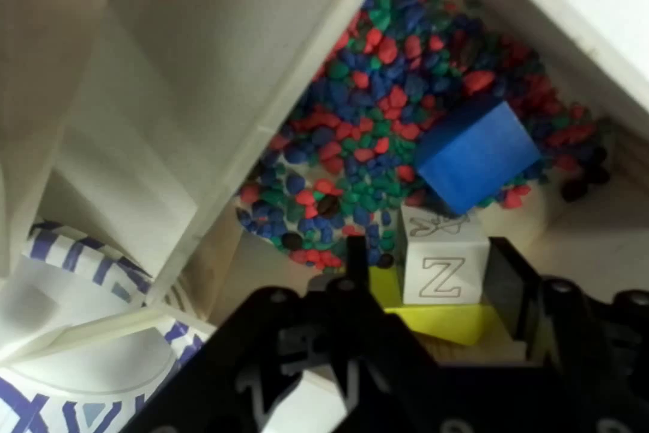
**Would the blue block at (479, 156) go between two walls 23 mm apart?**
No.

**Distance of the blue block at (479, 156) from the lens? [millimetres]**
The camera is separated from the blue block at (479, 156) by 152 mm.

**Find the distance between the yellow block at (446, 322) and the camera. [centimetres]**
The range from the camera to the yellow block at (446, 322) is 17.1 cm.

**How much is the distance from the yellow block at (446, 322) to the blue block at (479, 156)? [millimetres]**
The estimated distance from the blue block at (479, 156) to the yellow block at (446, 322) is 65 mm.

